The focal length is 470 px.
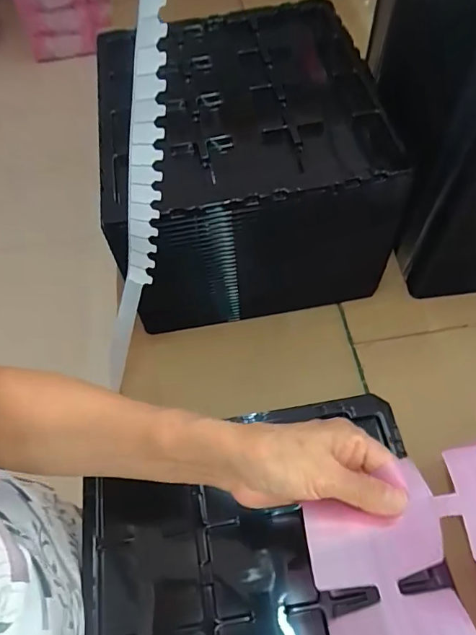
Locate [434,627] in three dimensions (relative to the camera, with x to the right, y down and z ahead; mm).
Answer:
(121, 191, 290)

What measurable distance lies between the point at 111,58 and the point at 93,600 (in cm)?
64.4

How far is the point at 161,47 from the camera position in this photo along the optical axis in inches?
14.06

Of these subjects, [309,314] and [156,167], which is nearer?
[156,167]

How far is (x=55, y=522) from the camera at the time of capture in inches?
18.86

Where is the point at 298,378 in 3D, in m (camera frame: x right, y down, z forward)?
(0.092, 0.093, 0.715)

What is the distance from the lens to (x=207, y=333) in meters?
0.67

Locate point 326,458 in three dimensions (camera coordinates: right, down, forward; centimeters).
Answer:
(5.9, 9.5, 31.6)

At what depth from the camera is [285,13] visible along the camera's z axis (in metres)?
0.62

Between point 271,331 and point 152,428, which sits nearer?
point 152,428

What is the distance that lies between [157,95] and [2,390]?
267 millimetres

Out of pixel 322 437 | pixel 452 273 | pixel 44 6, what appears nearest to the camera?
pixel 322 437

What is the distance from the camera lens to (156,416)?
13.62 inches

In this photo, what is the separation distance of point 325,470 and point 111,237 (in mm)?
318

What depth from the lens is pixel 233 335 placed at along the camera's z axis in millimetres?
674

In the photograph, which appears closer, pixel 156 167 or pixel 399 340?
pixel 156 167

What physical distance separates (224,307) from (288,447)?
13.71 inches

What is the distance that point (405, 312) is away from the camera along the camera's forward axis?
655 mm

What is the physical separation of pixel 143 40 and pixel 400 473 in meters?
0.36

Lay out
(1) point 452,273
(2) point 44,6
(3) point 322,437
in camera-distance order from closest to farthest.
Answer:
(3) point 322,437 < (1) point 452,273 < (2) point 44,6

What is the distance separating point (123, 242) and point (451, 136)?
0.36m

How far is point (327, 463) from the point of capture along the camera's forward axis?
31.4cm

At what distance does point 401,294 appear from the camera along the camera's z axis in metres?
0.67
